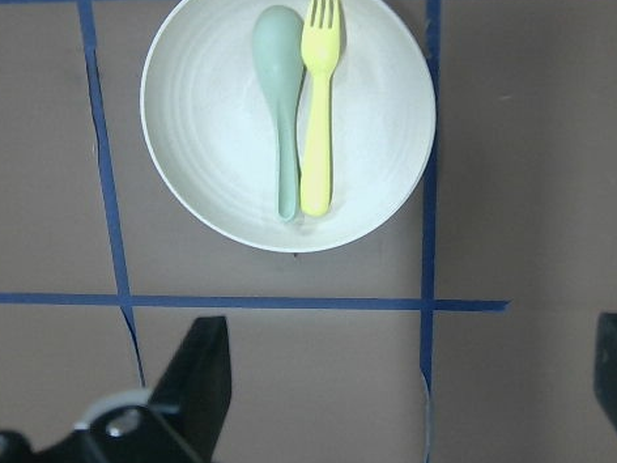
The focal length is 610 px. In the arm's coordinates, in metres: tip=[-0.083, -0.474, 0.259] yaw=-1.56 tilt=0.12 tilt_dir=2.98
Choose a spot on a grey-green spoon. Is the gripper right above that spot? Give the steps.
Grey-green spoon: pixel (276, 32)
Where the gripper would land: (400, 107)
Error right in the image ≈ -0.081 m
Error up in the image ≈ 0.053 m
Image right, in the arm's axes = (cos(yaw), sin(yaw)) = (cos(-1.56), sin(-1.56)) = (0.011, -1.000)
Image up, in the arm's axes = (-sin(yaw), cos(yaw)) = (1.000, 0.011)
Move = error right × image right + error up × image up = -0.081 × (0.011, -1.000) + 0.053 × (1.000, 0.011) = (0.052, 0.082) m
Target = tip + move = (-0.083, -0.474) + (0.052, 0.082) = (-0.031, -0.392) m
Distance to move = √(0.052² + 0.082²) = 0.097 m
Lined up (within 0.02 m)? 0.097 ≥ 0.02, so no
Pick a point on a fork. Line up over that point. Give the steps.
Fork: pixel (320, 32)
Where the gripper would land: (400, 107)
Error right in the image ≈ -0.051 m
Error up in the image ≈ 0.053 m
Image right, in the arm's axes = (cos(yaw), sin(yaw)) = (cos(-1.56), sin(-1.56)) = (0.011, -1.000)
Image up, in the arm's axes = (-sin(yaw), cos(yaw)) = (1.000, 0.011)
Move = error right × image right + error up × image up = -0.051 × (0.011, -1.000) + 0.053 × (1.000, 0.011) = (0.052, 0.052) m
Target = tip + move = (-0.083, -0.474) + (0.052, 0.052) = (-0.031, -0.422) m
Distance to move = √(0.052² + 0.052²) = 0.074 m
Lined up to begin with (within 0.02 m)? 0.074 ≥ 0.02, so no
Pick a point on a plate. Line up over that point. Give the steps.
Plate: pixel (207, 126)
Where the gripper would land: (400, 107)
Error right in the image ≈ -0.138 m
Error up in the image ≈ -0.013 m
Image right, in the arm's axes = (cos(yaw), sin(yaw)) = (cos(-1.56), sin(-1.56)) = (0.011, -1.000)
Image up, in the arm's axes = (-sin(yaw), cos(yaw)) = (1.000, 0.011)
Move = error right × image right + error up × image up = -0.138 × (0.011, -1.000) + (-0.013) × (1.000, 0.011) = (-0.015, 0.138) m
Target = tip + move = (-0.083, -0.474) + (-0.015, 0.138) = (-0.098, -0.336) m
Distance to move = √((-0.015)² + 0.138²) = 0.139 m
Lined up to begin with (within 0.02 m)? 0.139 ≥ 0.02, so no
